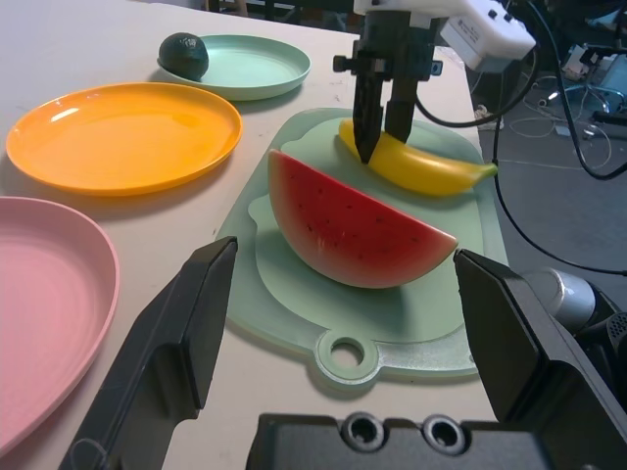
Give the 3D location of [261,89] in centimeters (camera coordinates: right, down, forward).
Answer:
(-6.1, -17.3, 44.9)

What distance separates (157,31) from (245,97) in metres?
0.29

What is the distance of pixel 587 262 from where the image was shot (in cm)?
147.2

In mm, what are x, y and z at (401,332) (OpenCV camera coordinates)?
(54, 59, 238)

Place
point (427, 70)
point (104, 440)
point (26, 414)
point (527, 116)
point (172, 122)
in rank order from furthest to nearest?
point (527, 116) > point (172, 122) > point (427, 70) > point (26, 414) > point (104, 440)

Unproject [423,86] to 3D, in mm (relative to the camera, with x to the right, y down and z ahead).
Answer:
(159, -217, 554)

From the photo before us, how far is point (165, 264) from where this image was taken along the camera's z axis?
0.27 m

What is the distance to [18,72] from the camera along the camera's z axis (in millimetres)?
462

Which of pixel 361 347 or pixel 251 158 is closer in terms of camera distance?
pixel 361 347

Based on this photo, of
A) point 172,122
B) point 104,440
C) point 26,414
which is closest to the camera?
point 104,440

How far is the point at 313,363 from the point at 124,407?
0.16m

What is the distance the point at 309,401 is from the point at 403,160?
0.22 meters

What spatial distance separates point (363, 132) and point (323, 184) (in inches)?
5.01

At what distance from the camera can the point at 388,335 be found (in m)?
0.23

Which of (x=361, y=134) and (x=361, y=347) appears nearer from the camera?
(x=361, y=347)

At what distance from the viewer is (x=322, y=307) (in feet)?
0.81

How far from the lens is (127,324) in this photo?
23.0 centimetres

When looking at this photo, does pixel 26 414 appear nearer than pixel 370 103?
Yes

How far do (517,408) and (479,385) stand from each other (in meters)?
0.15

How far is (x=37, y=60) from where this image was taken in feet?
1.63

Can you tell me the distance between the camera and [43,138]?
13.78 inches

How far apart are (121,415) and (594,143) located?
2.71m

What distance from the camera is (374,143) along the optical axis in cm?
35.1
